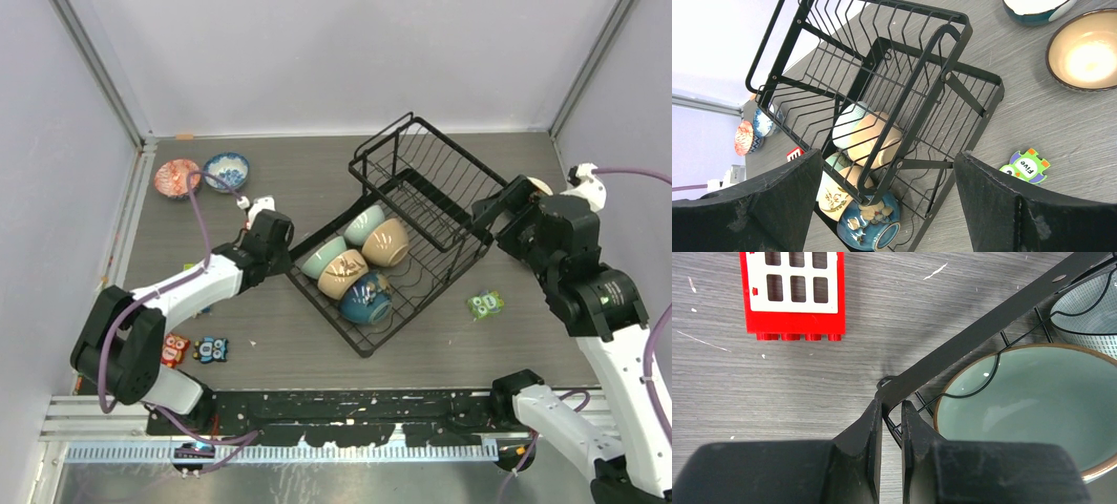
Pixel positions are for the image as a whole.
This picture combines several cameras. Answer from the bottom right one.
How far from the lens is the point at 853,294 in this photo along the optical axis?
0.185 metres

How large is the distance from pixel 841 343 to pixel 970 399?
0.126 m

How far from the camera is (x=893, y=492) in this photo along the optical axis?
0.733ft

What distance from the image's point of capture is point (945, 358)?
0.495 ft

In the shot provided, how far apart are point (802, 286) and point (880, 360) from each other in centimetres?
8.3

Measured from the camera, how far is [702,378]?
0.570 feet

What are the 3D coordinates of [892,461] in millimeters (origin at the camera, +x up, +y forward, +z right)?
(-78, 217, -2)

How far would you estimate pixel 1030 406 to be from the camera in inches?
7.81

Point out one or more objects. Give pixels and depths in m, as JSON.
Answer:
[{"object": "red block", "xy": [796, 292], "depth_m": 0.150}, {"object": "dish rack", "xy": [997, 319], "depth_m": 0.151}]

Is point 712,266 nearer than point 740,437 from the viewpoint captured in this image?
Yes

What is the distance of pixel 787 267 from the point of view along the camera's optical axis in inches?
5.65

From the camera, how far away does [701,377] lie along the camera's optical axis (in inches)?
6.83

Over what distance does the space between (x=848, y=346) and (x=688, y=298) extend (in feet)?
0.391

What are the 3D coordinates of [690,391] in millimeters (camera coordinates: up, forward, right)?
(-9, 174, -158)

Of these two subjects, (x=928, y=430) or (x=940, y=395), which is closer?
(x=928, y=430)

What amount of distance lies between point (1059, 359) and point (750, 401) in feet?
0.830

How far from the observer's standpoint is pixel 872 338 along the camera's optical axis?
0.194 m

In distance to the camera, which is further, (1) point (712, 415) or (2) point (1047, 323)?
(2) point (1047, 323)
